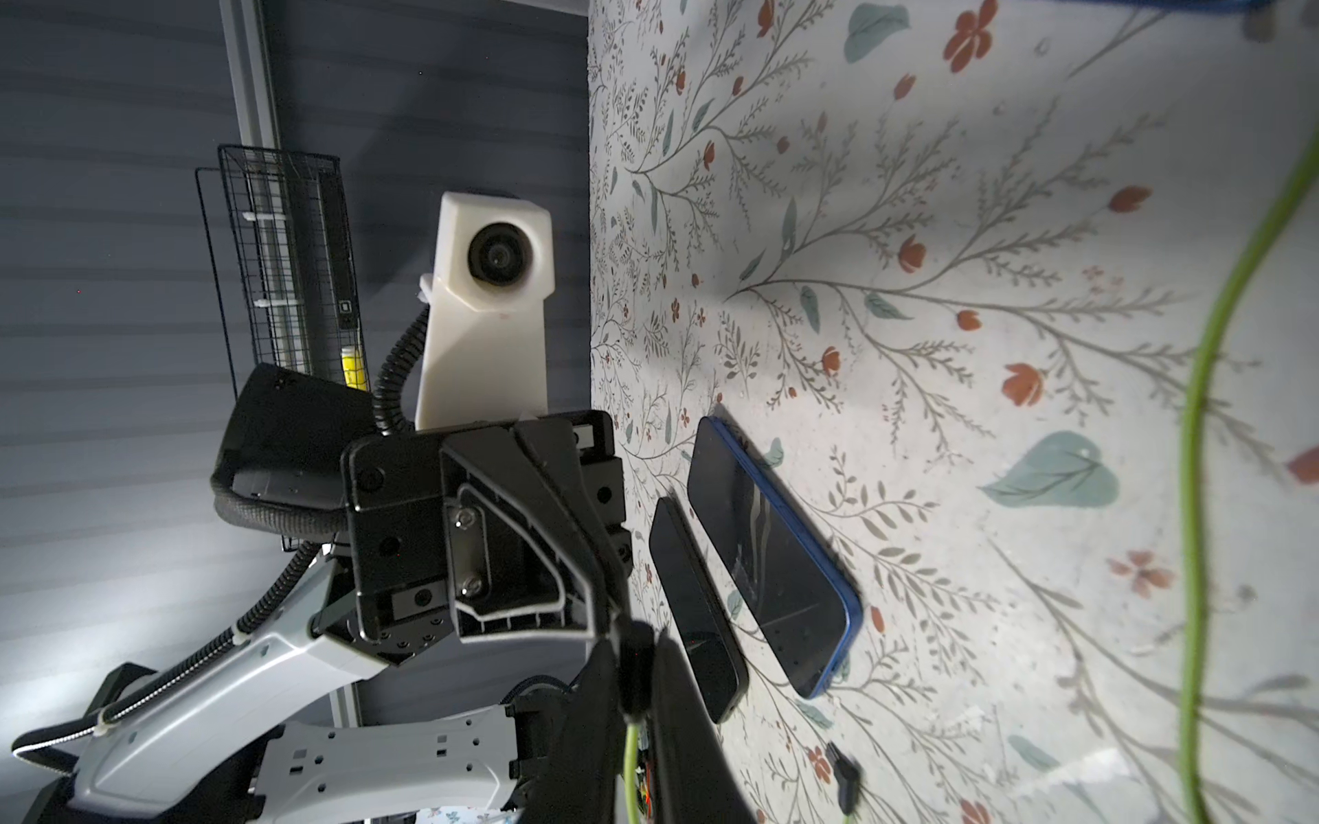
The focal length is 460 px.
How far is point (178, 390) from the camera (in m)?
0.545
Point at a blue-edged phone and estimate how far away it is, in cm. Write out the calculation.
Position in the image: (799, 596)
Endpoints: (699, 422), (838, 664)
Apparent size = √((838 − 699)² + (664 − 422)²) = 279 px
Real size ≈ 14.5 cm
Distance = focal length × real size ÷ apparent size = 460 × 14.5 ÷ 279 = 23.9 cm
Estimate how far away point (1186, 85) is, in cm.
9.7
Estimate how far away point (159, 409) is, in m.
0.543
